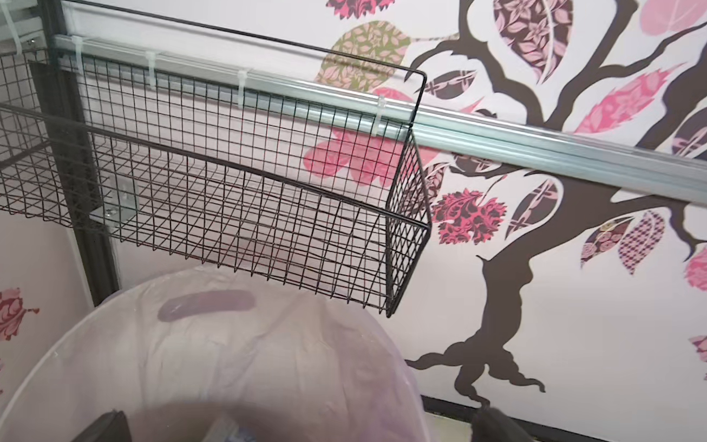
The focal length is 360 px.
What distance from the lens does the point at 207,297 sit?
318mm

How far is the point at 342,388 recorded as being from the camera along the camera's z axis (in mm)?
336

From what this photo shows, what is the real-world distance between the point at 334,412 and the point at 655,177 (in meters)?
0.361

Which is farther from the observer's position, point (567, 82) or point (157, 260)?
point (157, 260)

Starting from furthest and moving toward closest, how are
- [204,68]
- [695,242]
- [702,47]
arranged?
[695,242] → [702,47] → [204,68]

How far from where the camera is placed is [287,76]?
1.201 ft

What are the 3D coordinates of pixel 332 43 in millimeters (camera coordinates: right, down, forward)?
(-23, -160, 353)

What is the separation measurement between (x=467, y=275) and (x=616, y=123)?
223 mm

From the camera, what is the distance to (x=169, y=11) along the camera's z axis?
33.0cm

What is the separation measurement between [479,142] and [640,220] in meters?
0.234

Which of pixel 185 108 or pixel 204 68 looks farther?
pixel 185 108

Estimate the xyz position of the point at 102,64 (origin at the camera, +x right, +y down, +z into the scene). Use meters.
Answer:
(-0.252, -0.147, 0.329)

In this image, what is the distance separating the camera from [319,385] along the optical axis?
1.186 feet

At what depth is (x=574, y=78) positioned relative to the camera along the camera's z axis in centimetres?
37.6

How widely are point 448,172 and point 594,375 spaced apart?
1.367ft

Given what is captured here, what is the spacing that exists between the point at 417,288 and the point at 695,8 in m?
0.366

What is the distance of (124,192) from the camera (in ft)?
1.380

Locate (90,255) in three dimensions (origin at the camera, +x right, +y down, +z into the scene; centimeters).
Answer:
(-37.7, 4.7, 46.4)

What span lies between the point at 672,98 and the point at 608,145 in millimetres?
66

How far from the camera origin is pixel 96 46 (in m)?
0.319

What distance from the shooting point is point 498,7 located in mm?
341

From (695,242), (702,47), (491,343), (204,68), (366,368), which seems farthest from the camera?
(491,343)
